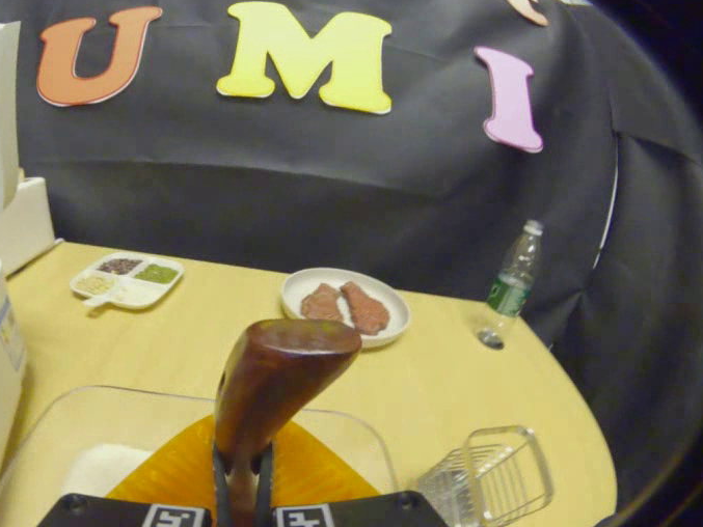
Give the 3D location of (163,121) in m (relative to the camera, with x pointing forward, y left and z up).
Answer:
(0.530, 0.342, 0.334)

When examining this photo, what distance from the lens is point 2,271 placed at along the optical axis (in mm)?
156

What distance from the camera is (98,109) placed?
0.471 metres

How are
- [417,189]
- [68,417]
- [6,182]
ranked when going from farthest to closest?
[417,189]
[68,417]
[6,182]

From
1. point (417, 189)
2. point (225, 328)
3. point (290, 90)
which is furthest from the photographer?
point (417, 189)

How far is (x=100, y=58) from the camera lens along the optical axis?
425 mm

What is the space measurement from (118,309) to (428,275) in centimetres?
63.5

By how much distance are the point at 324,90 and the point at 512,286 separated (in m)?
0.522

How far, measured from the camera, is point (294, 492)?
0.075 meters

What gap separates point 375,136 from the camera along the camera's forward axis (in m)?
0.637

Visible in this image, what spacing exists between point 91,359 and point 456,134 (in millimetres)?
787

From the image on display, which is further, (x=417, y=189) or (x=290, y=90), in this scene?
(x=417, y=189)

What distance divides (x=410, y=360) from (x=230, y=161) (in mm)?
511

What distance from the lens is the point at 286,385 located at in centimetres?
7.5

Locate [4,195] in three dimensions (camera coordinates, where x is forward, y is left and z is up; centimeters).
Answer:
(15.3, 26.9, 7.5)

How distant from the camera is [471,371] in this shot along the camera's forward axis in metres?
0.429

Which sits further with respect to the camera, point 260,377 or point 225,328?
point 225,328

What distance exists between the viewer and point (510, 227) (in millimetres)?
761

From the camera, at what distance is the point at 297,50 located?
55.2 cm

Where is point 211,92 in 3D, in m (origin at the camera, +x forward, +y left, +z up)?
(0.538, 0.241, 0.393)

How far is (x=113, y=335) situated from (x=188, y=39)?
66.2 centimetres

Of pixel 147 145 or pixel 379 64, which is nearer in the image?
pixel 147 145

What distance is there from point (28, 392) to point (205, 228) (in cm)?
49.8
